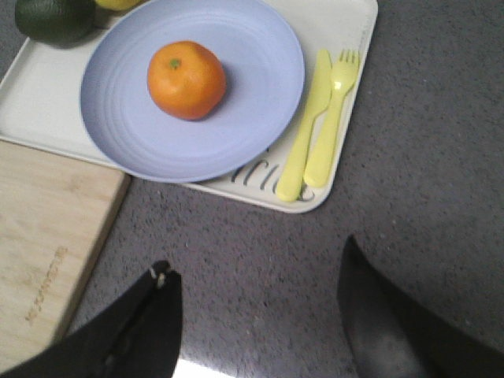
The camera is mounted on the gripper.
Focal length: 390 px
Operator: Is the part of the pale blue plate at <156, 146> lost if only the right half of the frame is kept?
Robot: Yes
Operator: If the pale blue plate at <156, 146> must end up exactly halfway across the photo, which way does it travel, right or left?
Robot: Right
